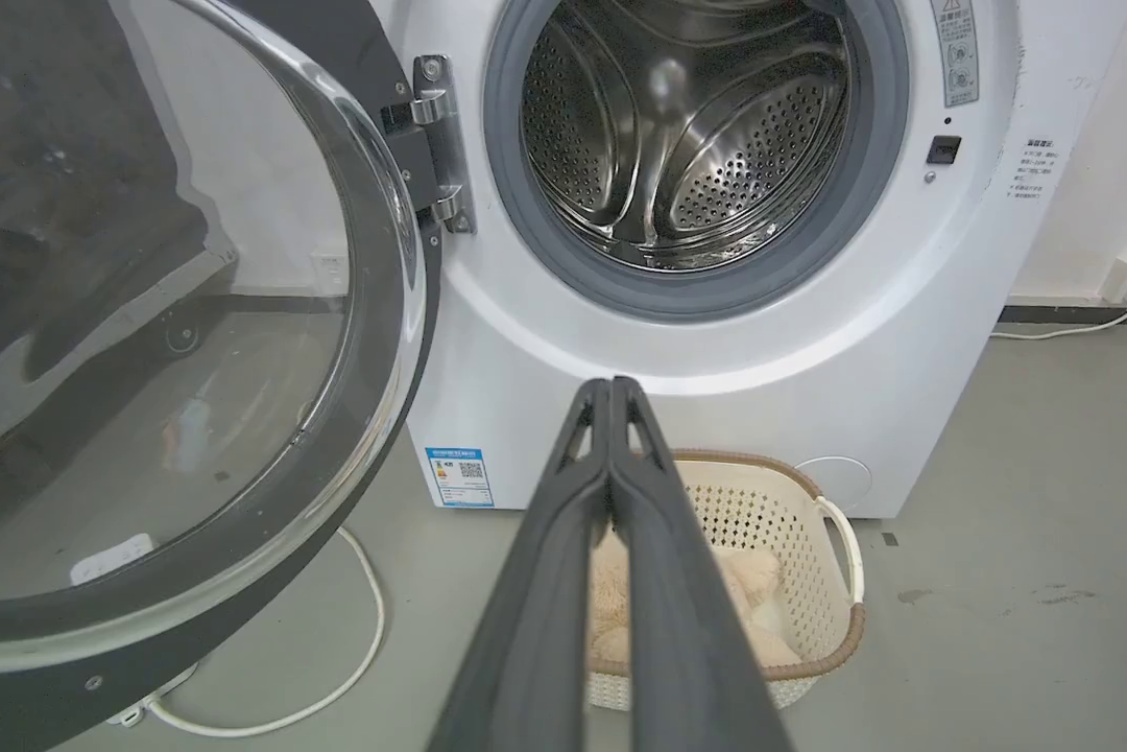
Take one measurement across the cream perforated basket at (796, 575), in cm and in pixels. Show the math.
True size ≈ 23.2 cm
Edge pixels: (746, 455), (835, 668)
Size in the image = sqrt((835 - 746)^2 + (668 - 455)^2) = 231 px
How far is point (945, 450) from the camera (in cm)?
79.9
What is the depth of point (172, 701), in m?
0.518
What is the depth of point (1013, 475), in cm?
75.5
